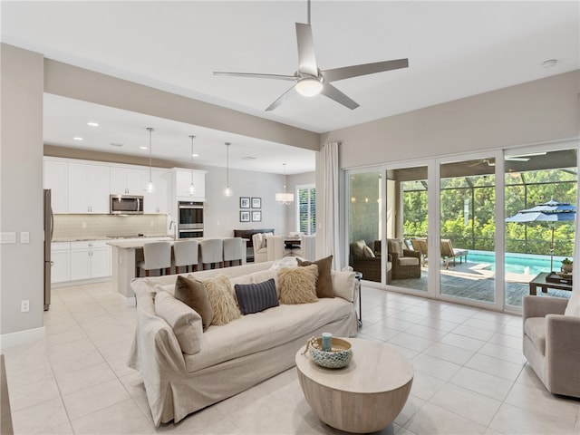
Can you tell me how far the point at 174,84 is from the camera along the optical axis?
4027 mm

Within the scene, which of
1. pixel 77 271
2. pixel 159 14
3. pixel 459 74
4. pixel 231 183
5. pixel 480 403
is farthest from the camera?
pixel 231 183

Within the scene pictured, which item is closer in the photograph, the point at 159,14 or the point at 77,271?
the point at 159,14

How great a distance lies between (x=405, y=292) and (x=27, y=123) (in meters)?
5.71

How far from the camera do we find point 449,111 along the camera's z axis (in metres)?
4.72

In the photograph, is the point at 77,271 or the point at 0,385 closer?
the point at 0,385

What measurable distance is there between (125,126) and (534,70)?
18.5 feet

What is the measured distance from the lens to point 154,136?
5.45 meters

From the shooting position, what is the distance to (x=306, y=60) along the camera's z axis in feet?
7.35

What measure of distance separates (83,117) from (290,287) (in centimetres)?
382

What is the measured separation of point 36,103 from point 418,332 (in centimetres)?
490

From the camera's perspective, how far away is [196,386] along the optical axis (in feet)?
6.98

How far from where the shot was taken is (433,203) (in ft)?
16.4

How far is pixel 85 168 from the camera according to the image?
6.45 meters

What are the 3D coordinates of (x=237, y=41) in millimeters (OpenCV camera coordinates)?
(-517, -1749, 3057)

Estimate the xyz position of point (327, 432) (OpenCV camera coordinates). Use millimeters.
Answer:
(235, 1348, 1929)

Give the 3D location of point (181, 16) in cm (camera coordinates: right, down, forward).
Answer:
(-94, -175, 268)

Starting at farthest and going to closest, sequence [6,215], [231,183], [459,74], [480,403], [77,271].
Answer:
[231,183], [77,271], [459,74], [6,215], [480,403]

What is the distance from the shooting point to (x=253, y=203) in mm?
9758

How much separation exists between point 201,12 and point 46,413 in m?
3.28

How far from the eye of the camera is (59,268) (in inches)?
232

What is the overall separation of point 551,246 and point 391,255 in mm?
2260

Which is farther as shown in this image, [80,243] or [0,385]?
[80,243]
